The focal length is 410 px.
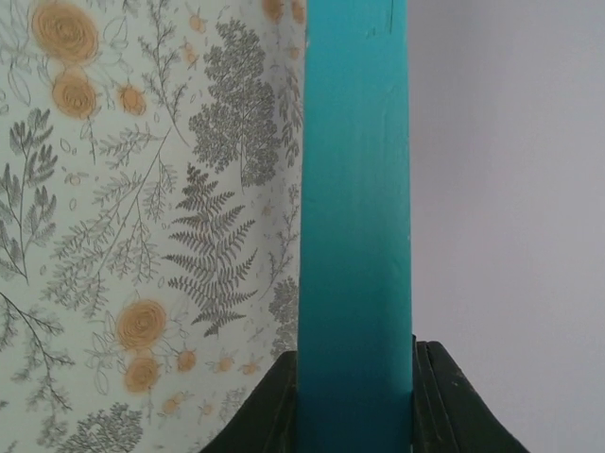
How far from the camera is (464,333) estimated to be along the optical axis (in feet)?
1.752

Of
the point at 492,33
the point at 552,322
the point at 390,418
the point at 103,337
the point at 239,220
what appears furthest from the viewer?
the point at 492,33

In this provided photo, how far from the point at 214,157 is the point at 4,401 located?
228mm

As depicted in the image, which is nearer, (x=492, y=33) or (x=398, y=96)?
(x=398, y=96)

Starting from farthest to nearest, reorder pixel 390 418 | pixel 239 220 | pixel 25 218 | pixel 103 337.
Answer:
pixel 239 220
pixel 103 337
pixel 25 218
pixel 390 418

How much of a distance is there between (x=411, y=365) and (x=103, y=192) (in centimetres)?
28.7

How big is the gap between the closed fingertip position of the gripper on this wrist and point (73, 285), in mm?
263

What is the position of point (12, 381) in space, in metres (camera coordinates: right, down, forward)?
(-0.183, 0.099, 0.273)

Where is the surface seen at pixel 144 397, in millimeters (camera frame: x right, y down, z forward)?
(-127, 139, 339)

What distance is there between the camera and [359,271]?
7.1cm

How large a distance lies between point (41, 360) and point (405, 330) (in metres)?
0.295

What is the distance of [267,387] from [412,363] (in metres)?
0.028

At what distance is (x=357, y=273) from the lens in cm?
7.1

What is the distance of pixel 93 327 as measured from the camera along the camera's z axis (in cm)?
30.7

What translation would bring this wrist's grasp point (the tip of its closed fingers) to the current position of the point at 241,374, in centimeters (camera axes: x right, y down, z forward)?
(-7.1, 11.4, 31.9)

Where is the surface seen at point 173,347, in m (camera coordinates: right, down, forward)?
(-0.109, 0.103, 0.355)

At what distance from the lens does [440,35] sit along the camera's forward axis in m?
0.554

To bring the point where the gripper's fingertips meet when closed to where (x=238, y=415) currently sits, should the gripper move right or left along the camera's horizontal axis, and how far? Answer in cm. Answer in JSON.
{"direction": "left", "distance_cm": 2.1}

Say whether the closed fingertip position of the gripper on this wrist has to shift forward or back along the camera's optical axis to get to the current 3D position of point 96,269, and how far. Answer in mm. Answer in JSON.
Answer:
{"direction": "forward", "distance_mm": 212}

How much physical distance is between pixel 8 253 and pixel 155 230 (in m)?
0.096

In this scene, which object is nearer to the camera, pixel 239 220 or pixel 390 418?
pixel 390 418

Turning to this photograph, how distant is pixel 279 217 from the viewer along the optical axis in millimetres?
439

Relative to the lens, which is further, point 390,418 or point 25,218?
point 25,218

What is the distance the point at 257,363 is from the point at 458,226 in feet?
1.042

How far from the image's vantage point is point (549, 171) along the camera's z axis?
0.457m

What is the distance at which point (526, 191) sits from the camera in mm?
475

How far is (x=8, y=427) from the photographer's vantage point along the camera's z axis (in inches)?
10.73
